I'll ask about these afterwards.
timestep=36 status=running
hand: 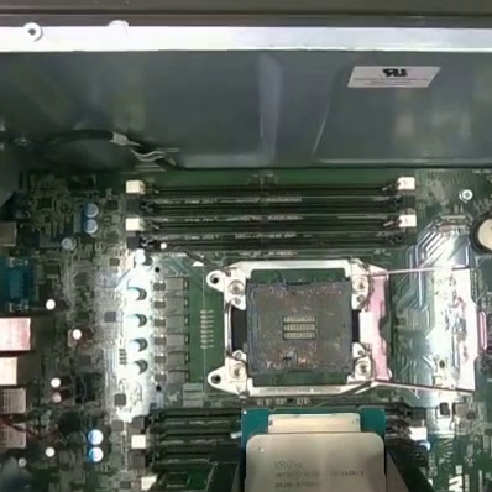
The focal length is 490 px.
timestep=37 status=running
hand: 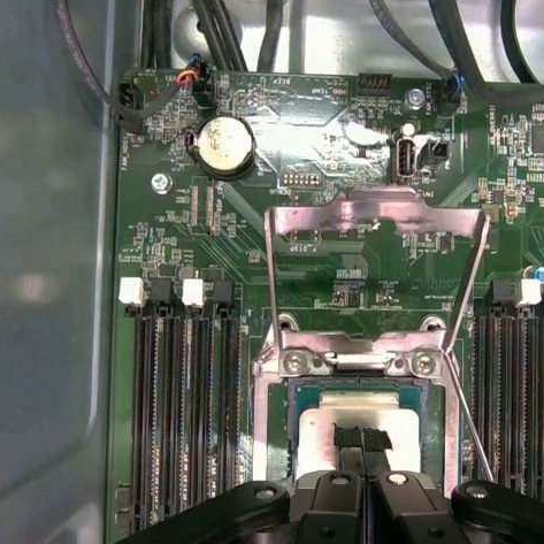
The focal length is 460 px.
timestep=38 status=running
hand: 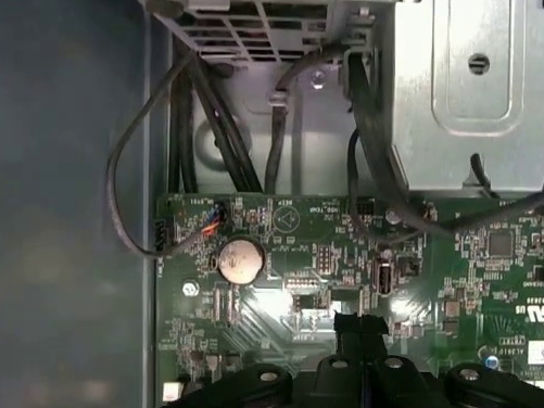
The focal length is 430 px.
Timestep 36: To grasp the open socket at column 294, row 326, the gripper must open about 86 millimeters.
